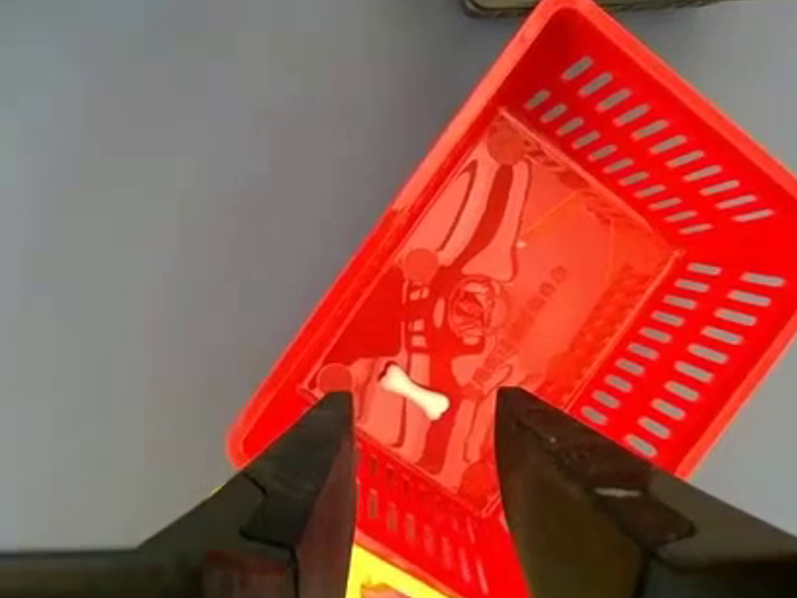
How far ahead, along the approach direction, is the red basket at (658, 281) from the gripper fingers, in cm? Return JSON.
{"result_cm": 12.4}
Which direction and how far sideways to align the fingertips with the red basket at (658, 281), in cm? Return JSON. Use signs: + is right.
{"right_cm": 9.7}
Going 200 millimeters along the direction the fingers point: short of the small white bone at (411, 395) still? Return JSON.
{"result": false}
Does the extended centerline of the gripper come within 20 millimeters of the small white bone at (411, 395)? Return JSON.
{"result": false}
